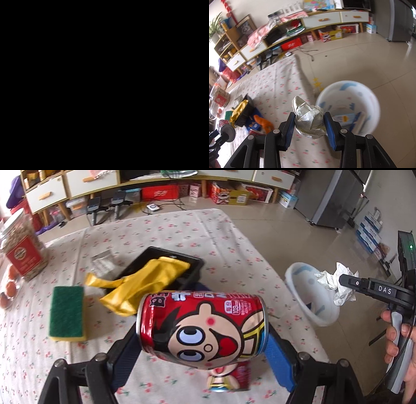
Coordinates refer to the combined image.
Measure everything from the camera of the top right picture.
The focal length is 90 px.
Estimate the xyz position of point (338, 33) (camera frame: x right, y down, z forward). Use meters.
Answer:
(0.331, -0.656, 0.983)

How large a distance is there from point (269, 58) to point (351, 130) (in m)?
1.15

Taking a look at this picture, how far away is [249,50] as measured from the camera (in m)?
0.93

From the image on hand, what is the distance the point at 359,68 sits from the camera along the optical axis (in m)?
0.68

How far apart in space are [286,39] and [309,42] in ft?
1.09

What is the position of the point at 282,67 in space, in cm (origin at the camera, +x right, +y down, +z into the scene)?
(-13.6, -7.7, 38.2)

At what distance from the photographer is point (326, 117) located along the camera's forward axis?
9.6 cm

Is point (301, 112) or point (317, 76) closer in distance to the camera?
point (301, 112)

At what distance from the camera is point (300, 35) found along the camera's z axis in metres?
1.09

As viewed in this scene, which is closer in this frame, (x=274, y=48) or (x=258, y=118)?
(x=258, y=118)

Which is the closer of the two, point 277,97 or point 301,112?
point 301,112

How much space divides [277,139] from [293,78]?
0.28 meters

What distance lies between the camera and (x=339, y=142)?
0.06 meters

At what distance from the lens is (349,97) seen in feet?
1.06

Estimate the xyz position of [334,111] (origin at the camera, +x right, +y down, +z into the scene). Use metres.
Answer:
(0.105, 0.127, 0.391)

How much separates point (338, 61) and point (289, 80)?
0.59 m

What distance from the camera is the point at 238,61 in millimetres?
956

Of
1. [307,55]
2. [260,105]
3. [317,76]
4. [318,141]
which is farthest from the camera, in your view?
[307,55]

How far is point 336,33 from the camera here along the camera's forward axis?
0.98 m

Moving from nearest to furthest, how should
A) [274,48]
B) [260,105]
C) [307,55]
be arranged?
[260,105], [307,55], [274,48]

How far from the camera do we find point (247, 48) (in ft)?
2.94

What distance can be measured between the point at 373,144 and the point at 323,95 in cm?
21.5

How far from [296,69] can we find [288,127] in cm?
29.8
